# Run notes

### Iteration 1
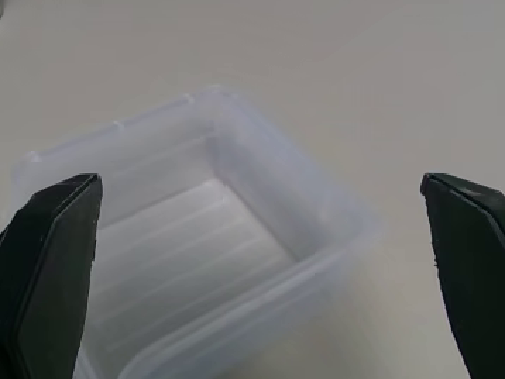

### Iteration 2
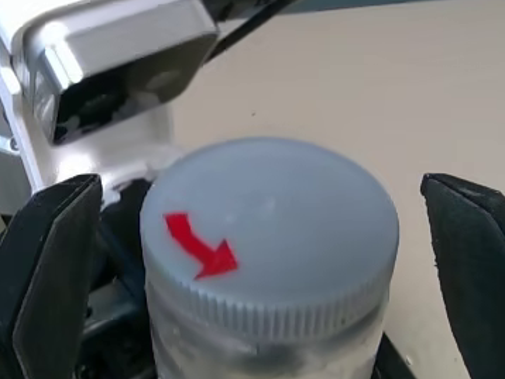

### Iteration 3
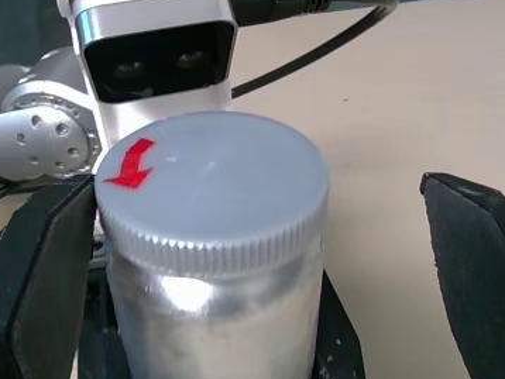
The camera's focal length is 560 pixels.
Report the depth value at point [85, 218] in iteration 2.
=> I'd say 4.2in.
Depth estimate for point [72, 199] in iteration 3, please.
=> The camera is 4.3in from point [72, 199] in iteration 3.
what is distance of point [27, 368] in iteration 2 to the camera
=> It's roughly 3.0in from the lens.
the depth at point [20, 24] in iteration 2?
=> Approximately 4.6in.
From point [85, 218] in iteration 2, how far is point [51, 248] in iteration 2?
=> Close to 0.7in.
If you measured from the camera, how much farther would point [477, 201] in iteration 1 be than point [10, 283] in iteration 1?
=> It's 0.9in farther away.
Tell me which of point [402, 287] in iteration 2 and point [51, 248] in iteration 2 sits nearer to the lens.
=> It's point [51, 248] in iteration 2.
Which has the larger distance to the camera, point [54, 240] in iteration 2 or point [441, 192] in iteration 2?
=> That would be point [441, 192] in iteration 2.
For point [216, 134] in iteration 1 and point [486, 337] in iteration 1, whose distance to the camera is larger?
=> Point [216, 134] in iteration 1.
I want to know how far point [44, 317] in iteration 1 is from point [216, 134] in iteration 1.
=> I'd say 7.5in.
